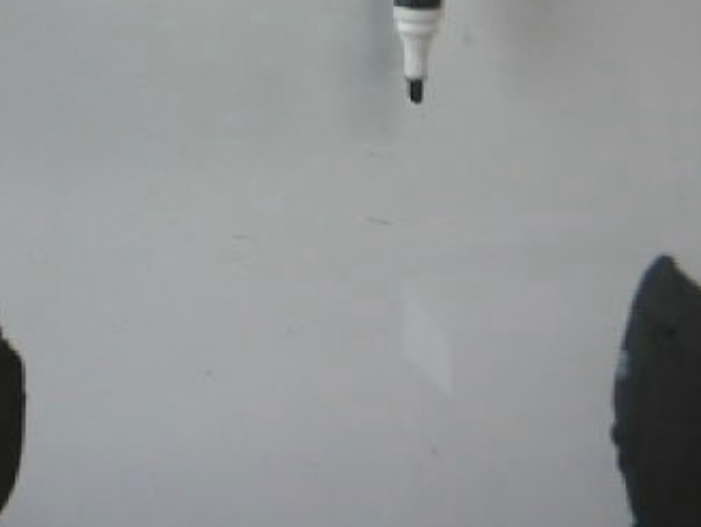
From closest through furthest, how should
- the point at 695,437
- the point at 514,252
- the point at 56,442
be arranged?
the point at 695,437 < the point at 514,252 < the point at 56,442

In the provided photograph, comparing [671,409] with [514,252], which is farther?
[514,252]

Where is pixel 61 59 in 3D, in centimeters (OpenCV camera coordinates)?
(-9.2, -6.5, 32.8)

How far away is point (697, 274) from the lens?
1.220ft

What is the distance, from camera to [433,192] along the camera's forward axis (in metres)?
0.354

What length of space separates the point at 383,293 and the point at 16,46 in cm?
14.8

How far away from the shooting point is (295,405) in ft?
1.282

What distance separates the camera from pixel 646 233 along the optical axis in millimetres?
364

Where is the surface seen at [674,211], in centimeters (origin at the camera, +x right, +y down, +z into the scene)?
(10.9, -1.8, 36.1)

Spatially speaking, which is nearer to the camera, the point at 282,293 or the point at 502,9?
the point at 502,9

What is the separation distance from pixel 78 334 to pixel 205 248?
0.056m

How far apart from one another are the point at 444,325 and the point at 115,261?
11.7 cm

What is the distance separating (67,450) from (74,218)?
94 mm

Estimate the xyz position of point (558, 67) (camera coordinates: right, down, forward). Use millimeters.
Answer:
(67, -63, 336)

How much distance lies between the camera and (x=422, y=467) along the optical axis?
406 millimetres

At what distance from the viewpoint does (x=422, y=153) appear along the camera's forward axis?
13.68 inches

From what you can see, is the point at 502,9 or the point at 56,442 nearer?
the point at 502,9

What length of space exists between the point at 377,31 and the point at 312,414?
0.145 metres

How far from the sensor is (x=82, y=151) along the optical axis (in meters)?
0.343

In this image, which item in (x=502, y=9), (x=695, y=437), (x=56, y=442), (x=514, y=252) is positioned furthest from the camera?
(x=56, y=442)

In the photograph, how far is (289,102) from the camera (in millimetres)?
337

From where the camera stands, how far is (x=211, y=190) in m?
0.350

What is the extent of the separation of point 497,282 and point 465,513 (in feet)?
0.323
